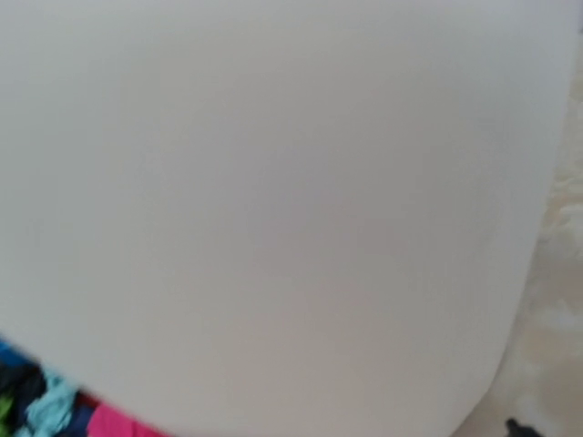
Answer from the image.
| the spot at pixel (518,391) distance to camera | 205mm. |
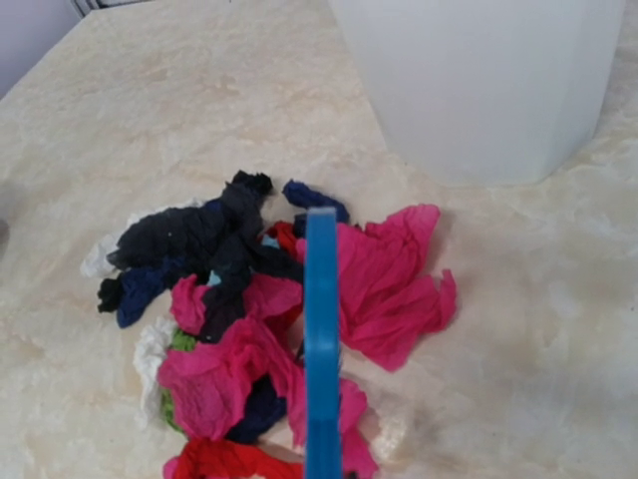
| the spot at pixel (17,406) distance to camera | 336mm. |
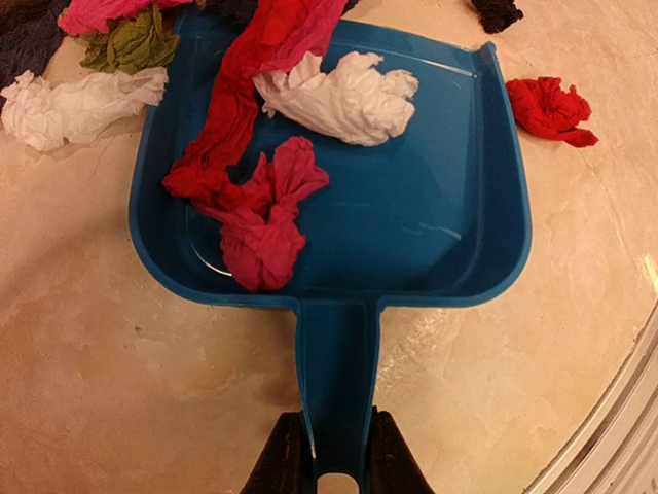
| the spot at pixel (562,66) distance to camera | 146mm. |
